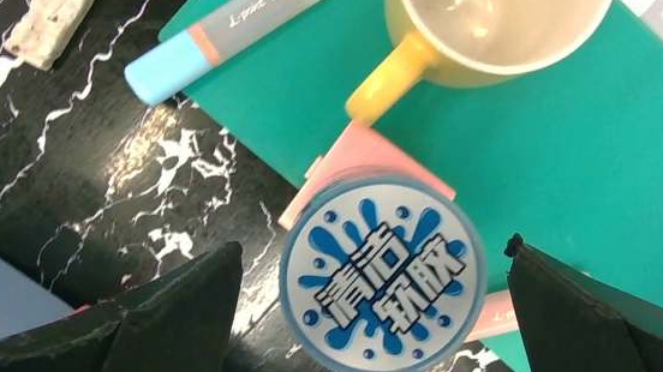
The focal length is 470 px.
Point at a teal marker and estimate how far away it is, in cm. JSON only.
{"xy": [230, 9], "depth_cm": 23.9}
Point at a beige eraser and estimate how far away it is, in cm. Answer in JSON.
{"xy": [54, 12], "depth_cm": 23.8}
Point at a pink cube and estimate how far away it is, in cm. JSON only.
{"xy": [350, 155], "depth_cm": 20.8}
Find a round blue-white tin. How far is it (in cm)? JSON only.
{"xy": [383, 274], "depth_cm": 14.2}
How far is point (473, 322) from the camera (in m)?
0.15
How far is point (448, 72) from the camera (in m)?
0.19
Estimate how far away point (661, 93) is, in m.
0.27
